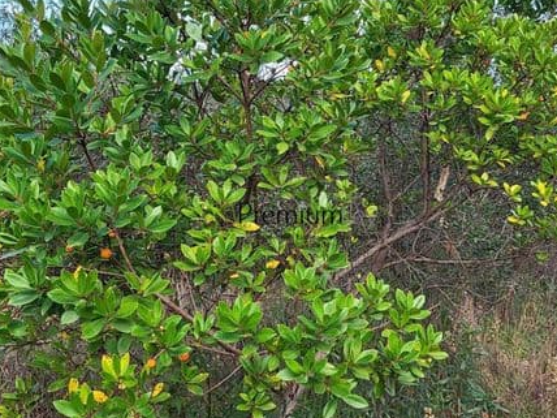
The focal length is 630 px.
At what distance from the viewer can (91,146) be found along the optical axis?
1909 mm

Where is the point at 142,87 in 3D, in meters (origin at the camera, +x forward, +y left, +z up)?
(2.02, 0.43, 0.38)

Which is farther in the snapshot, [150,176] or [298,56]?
[298,56]

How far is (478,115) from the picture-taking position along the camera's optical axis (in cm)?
263

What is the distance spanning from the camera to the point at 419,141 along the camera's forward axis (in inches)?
123

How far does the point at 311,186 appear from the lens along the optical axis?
2.20m

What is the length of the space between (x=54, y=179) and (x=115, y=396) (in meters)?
0.65

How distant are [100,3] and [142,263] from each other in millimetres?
910

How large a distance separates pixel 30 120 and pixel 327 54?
93 centimetres

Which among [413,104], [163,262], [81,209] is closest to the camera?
[81,209]

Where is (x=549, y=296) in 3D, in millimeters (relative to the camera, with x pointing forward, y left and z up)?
(5004, -2213, -711)

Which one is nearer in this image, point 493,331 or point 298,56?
point 298,56

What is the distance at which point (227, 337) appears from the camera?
165 centimetres

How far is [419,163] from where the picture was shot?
3114 mm

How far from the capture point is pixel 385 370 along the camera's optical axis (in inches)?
69.9

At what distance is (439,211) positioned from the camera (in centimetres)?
281

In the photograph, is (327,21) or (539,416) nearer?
(327,21)

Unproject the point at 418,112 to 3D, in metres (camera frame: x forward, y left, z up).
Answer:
(2.71, -0.61, 0.42)

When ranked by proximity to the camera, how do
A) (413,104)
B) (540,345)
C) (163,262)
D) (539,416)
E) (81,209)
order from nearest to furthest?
1. (81,209)
2. (163,262)
3. (413,104)
4. (539,416)
5. (540,345)

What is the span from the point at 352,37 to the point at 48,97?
1331 millimetres

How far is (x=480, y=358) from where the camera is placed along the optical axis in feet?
11.2

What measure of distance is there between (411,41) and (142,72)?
1295mm

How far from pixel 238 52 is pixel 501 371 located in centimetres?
256
